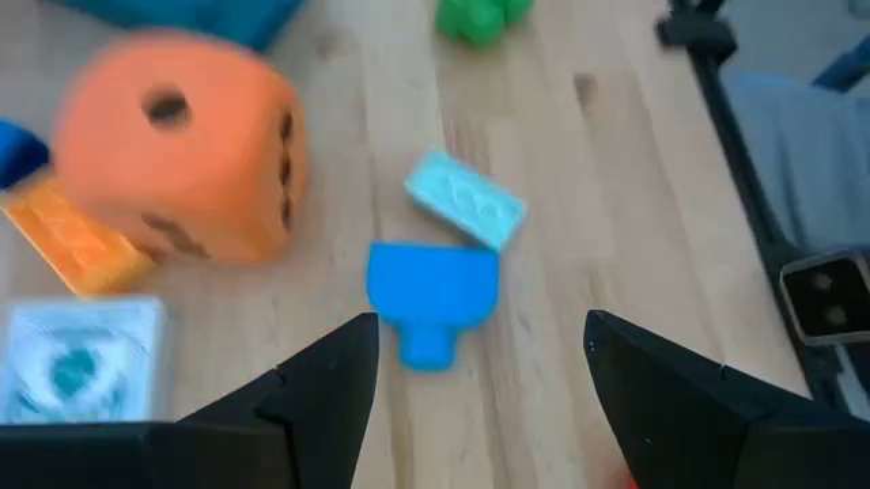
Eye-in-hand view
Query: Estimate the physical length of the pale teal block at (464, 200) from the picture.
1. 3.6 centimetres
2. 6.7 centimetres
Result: 2. 6.7 centimetres
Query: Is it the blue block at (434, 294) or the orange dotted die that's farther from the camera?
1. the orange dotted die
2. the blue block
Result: 2. the blue block
